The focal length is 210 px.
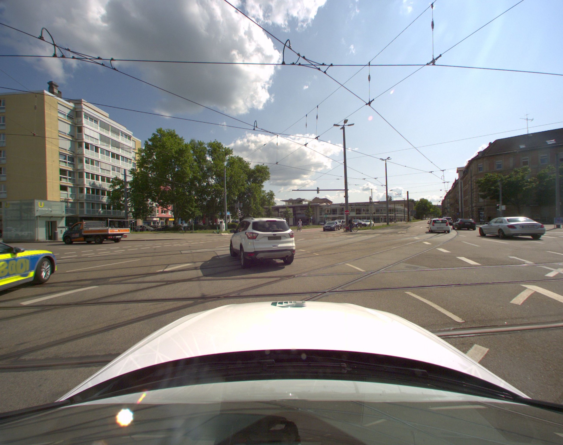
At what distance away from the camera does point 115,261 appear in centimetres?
910

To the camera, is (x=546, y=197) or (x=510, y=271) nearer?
(x=510, y=271)

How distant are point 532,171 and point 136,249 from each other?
7064 centimetres

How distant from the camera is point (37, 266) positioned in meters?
5.45

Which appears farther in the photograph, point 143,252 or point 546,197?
point 546,197

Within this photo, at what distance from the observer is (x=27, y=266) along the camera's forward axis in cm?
509

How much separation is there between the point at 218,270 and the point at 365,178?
19316mm

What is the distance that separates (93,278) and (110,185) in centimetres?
4897

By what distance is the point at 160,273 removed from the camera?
21.6 feet

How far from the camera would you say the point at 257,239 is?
6.33m

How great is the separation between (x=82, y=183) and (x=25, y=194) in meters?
7.04

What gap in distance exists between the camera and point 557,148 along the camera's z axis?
1687 inches

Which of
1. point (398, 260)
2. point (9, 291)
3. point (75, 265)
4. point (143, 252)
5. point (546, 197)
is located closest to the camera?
point (9, 291)

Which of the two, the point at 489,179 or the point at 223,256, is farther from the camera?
the point at 489,179

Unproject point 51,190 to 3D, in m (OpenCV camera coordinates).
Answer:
(-37.69, -4.93, 33.99)

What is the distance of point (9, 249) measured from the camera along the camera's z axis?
4719 mm

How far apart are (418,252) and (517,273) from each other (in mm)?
3779

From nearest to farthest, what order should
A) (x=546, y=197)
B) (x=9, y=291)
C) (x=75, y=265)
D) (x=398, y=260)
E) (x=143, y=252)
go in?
(x=9, y=291) → (x=398, y=260) → (x=75, y=265) → (x=143, y=252) → (x=546, y=197)

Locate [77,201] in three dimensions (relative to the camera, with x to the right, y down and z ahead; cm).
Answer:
(-3746, -350, 3793)

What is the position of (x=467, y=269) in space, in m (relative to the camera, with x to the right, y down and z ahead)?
(5.13, 1.35, 5.94)

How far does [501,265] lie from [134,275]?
11.2m

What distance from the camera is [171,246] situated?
1431cm

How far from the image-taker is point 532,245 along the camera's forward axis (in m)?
9.92
